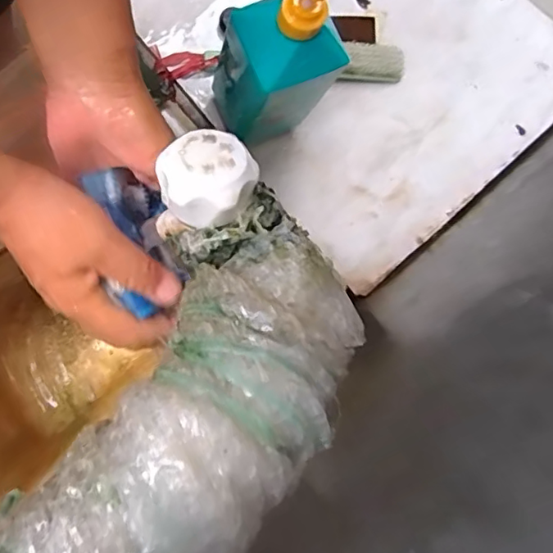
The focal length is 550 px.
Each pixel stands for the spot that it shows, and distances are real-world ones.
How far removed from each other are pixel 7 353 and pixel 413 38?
65.6 cm

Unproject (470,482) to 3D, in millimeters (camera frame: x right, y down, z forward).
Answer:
(64, 69, 220)

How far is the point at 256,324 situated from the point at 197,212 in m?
0.05

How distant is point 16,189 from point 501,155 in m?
0.57

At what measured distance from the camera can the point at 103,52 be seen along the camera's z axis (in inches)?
11.67

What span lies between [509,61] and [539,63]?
0.04m

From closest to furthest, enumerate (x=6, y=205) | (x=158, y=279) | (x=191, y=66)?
(x=6, y=205)
(x=158, y=279)
(x=191, y=66)

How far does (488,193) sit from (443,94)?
127 mm

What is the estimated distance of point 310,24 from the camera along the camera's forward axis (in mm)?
397

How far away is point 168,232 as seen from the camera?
0.30 metres

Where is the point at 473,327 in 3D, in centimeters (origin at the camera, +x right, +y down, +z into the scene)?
(11.0, 2.5, 35.1)

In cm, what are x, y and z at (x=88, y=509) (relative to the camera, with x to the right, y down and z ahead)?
(-7.1, 8.4, 21.1)

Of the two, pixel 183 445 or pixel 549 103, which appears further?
pixel 549 103

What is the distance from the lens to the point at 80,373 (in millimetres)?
742

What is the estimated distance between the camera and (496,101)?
2.233 ft

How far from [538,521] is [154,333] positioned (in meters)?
0.22

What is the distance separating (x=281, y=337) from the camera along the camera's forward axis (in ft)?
0.79

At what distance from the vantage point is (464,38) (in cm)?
68.2

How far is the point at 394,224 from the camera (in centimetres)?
64.9

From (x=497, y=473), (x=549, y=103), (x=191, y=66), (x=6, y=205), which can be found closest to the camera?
(x=497, y=473)

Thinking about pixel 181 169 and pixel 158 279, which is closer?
pixel 181 169

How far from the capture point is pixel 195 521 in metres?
0.22

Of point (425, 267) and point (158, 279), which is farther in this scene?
point (425, 267)
